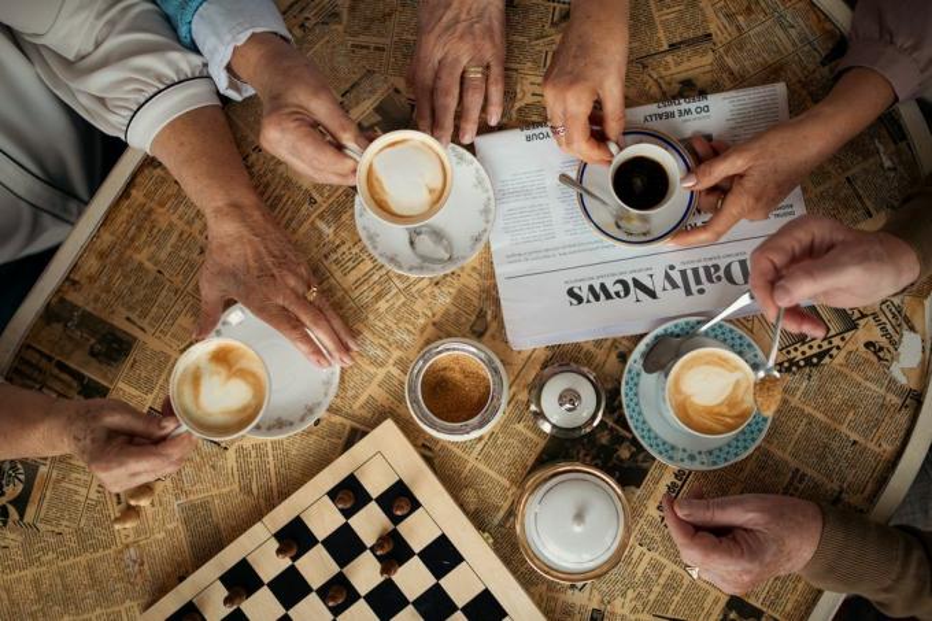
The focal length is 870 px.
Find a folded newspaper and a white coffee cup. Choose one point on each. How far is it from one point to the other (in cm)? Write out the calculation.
Folded newspaper: pixel (596, 268), depth: about 87.7 cm
White coffee cup: pixel (403, 177), depth: about 81.9 cm
Offset in the image plane: about 20.8 cm
Depth offset = 87.7 - 81.9 = 5.8 cm
Straight-line distance = sqrt(offset in the image plane^2 + depth offset^2) = sqrt(20.8^2 + 5.8^2) = 21.6 cm
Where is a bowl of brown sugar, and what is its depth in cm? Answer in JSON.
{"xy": [457, 390], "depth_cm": 86.2}
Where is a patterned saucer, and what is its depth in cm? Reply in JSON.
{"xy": [654, 402], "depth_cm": 84.6}
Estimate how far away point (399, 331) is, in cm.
87.7
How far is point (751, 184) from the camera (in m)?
0.831
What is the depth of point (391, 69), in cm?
90.7
